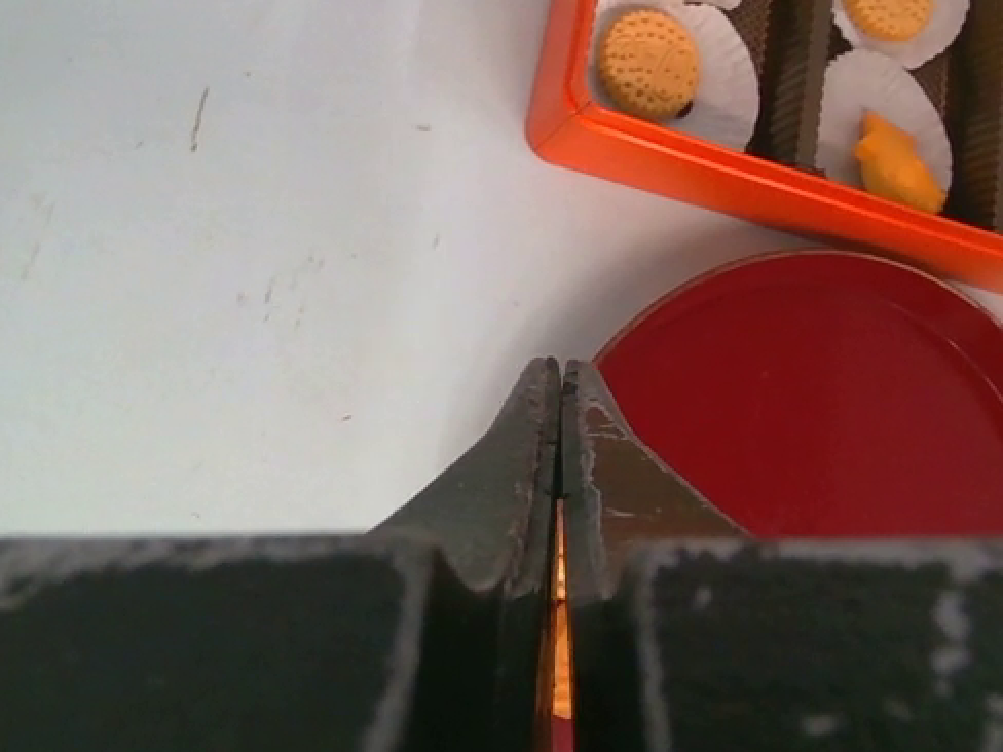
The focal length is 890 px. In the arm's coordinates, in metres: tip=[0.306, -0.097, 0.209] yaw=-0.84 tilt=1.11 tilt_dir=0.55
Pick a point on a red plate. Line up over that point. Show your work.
Red plate: pixel (837, 395)
Spot straight below the gripper: (388, 422)
Gap right in the image ≈ 0.198 m
Gap up in the image ≈ 0.013 m
Image right, in the arm's axes = (cos(yaw), sin(yaw)) = (cos(-0.84), sin(-0.84)) = (0.667, -0.745)
Image up, in the arm's axes = (-sin(yaw), cos(yaw)) = (0.745, 0.667)
Move = gap right × image right + gap up × image up = 0.198 × (0.667, -0.745) + 0.013 × (0.745, 0.667) = (0.142, -0.139) m
Goal = tip + move = (0.306, -0.097) + (0.142, -0.139) = (0.448, -0.236) m
Length of the move = √(0.142² + (-0.139)²) = 0.199 m
Lined up before the move (within 0.02 m)? 0.199 ≥ 0.02, so no
